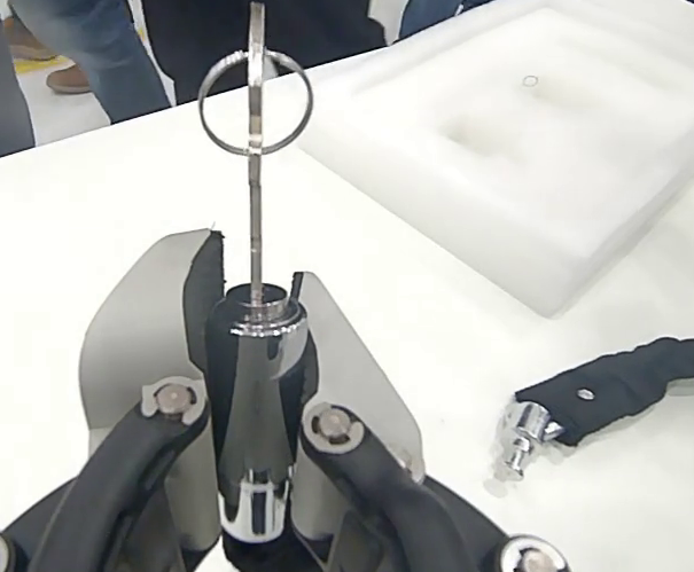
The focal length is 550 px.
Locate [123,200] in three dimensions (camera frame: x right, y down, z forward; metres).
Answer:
(-0.139, -0.054, 0.327)

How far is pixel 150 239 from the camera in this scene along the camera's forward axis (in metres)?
0.310

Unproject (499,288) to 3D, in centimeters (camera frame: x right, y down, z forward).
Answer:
(8.4, 0.1, 32.4)

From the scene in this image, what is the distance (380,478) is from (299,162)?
31.7cm

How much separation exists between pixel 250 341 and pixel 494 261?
24.0cm

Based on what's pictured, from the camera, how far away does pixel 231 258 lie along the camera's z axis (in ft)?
1.015

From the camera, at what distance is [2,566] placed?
6.5 cm

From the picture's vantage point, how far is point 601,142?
1.231 feet

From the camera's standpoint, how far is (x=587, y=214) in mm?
319

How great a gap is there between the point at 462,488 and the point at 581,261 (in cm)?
13.1

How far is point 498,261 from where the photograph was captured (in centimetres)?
31.7

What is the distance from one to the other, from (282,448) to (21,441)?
0.582 ft

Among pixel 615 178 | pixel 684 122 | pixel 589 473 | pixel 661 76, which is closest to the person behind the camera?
pixel 589 473

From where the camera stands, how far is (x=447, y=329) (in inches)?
11.75

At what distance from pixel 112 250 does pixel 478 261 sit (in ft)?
0.685

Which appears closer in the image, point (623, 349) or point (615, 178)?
point (623, 349)

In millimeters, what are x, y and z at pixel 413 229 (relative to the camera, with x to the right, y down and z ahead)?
(40, -34, 345)

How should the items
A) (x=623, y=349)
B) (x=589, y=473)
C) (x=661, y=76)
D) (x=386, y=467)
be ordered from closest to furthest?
(x=386, y=467), (x=589, y=473), (x=623, y=349), (x=661, y=76)

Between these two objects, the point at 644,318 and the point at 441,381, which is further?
the point at 644,318

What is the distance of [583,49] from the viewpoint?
46.6cm

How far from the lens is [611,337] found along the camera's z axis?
0.313 meters

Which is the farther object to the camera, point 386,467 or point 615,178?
point 615,178

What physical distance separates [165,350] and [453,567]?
0.051 meters
